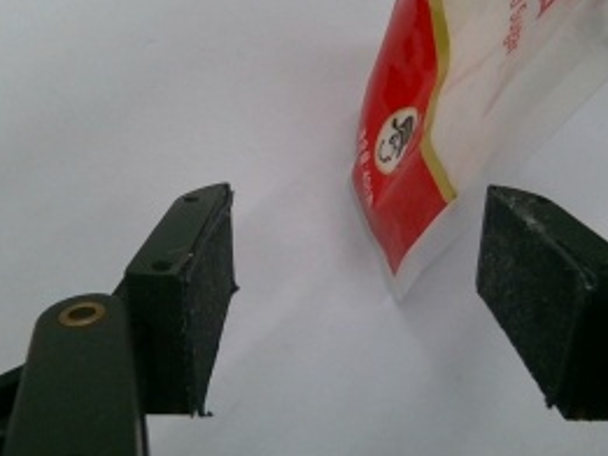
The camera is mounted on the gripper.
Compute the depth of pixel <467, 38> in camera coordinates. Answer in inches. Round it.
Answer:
6
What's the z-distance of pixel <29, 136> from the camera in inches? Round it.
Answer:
7
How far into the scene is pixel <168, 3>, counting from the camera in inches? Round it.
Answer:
9
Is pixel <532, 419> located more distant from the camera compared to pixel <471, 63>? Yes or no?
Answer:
yes
